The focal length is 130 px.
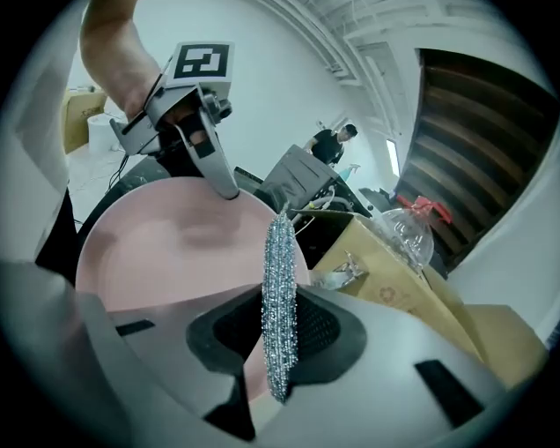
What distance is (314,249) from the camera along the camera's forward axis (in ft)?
2.962

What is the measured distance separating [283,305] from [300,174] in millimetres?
731

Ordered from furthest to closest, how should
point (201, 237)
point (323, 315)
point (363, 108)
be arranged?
1. point (363, 108)
2. point (201, 237)
3. point (323, 315)

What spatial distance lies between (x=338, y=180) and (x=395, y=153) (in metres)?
2.690

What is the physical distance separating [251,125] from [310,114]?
3.112 feet

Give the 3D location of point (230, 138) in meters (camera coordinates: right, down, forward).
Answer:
(-0.744, -1.261, 1.714)

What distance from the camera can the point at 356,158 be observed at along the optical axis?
243.7 cm

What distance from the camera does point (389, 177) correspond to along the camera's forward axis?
119.17 inches

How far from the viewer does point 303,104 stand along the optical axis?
5.202 ft

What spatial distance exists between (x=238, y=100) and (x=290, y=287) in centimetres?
220.8

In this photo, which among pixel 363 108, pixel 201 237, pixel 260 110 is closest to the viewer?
pixel 201 237

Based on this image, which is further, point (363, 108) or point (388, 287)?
point (363, 108)

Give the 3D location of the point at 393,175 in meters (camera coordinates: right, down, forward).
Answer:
(3.195, -1.361, 2.954)

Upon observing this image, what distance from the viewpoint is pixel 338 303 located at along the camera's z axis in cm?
6.6

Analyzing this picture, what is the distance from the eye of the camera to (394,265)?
0.676 feet

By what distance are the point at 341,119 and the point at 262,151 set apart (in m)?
1.503

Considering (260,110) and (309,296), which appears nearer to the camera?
(309,296)

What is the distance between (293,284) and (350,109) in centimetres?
288.6

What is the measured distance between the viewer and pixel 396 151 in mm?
1871

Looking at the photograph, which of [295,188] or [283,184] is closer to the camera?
[295,188]

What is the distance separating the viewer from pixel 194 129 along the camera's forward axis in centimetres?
10.5

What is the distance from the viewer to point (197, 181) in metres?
0.145

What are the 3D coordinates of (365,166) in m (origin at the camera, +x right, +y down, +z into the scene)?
(1.993, -1.330, 2.626)
